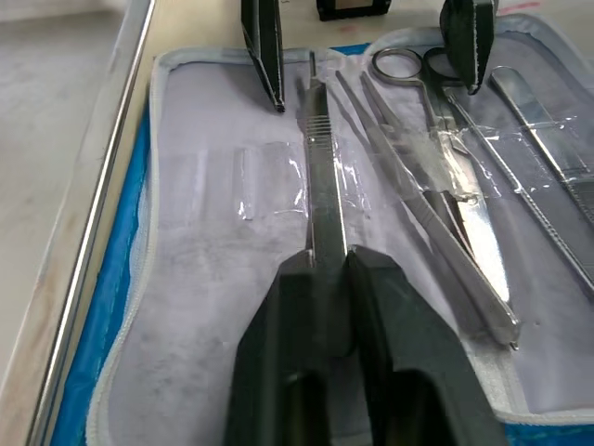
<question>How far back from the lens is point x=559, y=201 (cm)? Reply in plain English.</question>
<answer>Looking through the camera, point x=559, y=201 is about 11 centimetres away.</answer>
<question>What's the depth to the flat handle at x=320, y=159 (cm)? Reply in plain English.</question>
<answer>The image puts the flat handle at x=320, y=159 at a depth of 13 centimetres.</answer>
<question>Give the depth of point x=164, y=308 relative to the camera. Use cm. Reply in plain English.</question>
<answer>The depth of point x=164, y=308 is 10 centimetres.</answer>
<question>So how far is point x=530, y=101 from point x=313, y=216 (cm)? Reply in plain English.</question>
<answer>A straight line from point x=530, y=101 to point x=313, y=216 would be 10 centimetres long.</answer>
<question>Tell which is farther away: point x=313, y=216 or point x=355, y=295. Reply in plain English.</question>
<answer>Of point x=313, y=216 and point x=355, y=295, the one farther from the camera is point x=313, y=216.</answer>
